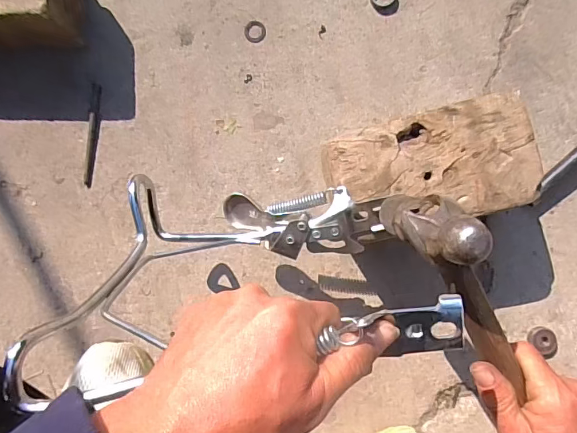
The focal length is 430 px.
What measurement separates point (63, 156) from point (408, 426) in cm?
51.8

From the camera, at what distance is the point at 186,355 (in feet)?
0.715

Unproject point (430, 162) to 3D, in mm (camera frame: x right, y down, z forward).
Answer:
(132, -50, 404)

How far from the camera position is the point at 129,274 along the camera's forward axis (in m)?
0.355

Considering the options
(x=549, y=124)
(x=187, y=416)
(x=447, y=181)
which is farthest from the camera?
(x=549, y=124)

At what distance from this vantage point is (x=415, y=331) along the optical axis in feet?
0.814

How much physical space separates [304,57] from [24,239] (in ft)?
1.323

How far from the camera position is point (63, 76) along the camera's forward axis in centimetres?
52.0

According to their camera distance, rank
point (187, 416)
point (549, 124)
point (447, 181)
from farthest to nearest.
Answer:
point (549, 124), point (447, 181), point (187, 416)

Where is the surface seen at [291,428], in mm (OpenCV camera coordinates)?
(2, 102, 209)

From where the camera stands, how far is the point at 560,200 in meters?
0.501

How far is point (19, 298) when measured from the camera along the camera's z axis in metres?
0.526

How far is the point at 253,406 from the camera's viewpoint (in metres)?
0.201

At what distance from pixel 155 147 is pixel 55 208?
14.3 centimetres

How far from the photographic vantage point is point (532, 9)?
50.4cm

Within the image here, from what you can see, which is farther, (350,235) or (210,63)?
(210,63)

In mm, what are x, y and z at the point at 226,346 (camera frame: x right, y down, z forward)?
(-30, 64, 215)

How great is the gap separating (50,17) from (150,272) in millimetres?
294

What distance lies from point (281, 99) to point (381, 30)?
5.64 inches

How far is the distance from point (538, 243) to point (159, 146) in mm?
460

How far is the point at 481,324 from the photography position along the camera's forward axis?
0.315 metres

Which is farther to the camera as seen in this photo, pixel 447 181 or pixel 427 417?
pixel 427 417

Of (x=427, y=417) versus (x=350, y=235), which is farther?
(x=427, y=417)
